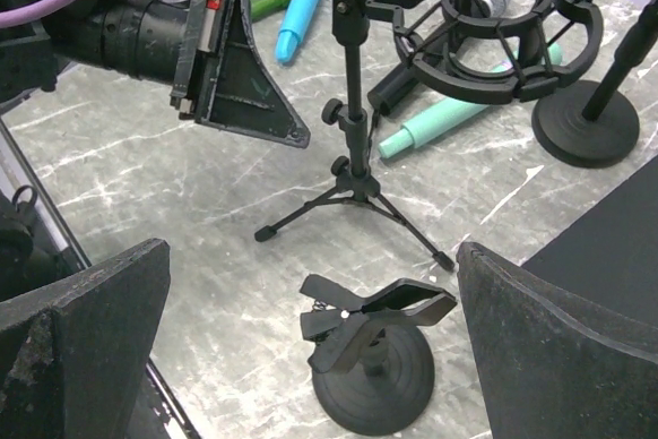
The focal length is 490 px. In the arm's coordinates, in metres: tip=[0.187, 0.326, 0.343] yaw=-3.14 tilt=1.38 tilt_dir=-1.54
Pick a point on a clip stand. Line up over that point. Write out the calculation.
Clip stand: at (362, 406)
Going straight down, the gripper lands at: (342, 332)
Offset right in the image ≈ -0.002 m
Offset up in the image ≈ -0.015 m
Image right, in the arm's axes = (cos(yaw), sin(yaw)) = (cos(-3.14), sin(-3.14)) = (-1.000, -0.002)
Image up, in the arm's axes = (-sin(yaw), cos(yaw)) = (0.002, -1.000)
Move = offset right × image right + offset up × image up = -0.002 × (-1.000, -0.002) + (-0.015) × (0.002, -1.000) = (0.002, 0.015) m
New position = tip + move = (0.187, 0.326) + (0.002, 0.015) = (0.189, 0.341) m
Distance to move = √(0.002² + 0.015²) = 0.015 m
Lined up already (within 0.02 m)? 0.015 < 0.02, so yes
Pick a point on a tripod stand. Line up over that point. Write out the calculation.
Tripod stand: at (355, 182)
Going straight down, the gripper lands at: (342, 332)
Offset right in the image ≈ -0.001 m
Offset up in the image ≈ 0.176 m
Image right, in the arm's axes = (cos(yaw), sin(yaw)) = (cos(-3.14), sin(-3.14)) = (-1.000, -0.002)
Image up, in the arm's axes = (-sin(yaw), cos(yaw)) = (0.002, -1.000)
Move = offset right × image right + offset up × image up = -0.001 × (-1.000, -0.002) + 0.176 × (0.002, -1.000) = (0.001, -0.176) m
New position = tip + move = (0.187, 0.326) + (0.001, -0.176) = (0.188, 0.150) m
Distance to move = √(0.001² + (-0.176)²) = 0.176 m
Lined up already (within 0.02 m)? 0.176 ≥ 0.02, so no
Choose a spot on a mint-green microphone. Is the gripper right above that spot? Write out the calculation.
Mint-green microphone: at (452, 111)
Going straight down, the gripper lands at: (342, 332)
Offset right in the image ≈ 0.104 m
Offset up in the image ≈ 0.276 m
Image right, in the arm's axes = (cos(yaw), sin(yaw)) = (cos(-3.14), sin(-3.14)) = (-1.000, -0.002)
Image up, in the arm's axes = (-sin(yaw), cos(yaw)) = (0.002, -1.000)
Move = offset right × image right + offset up × image up = 0.104 × (-1.000, -0.002) + 0.276 × (0.002, -1.000) = (-0.103, -0.276) m
New position = tip + move = (0.187, 0.326) + (-0.103, -0.276) = (0.084, 0.050) m
Distance to move = √((-0.103)² + (-0.276)²) = 0.295 m
Lined up (within 0.02 m)? 0.295 ≥ 0.02, so no
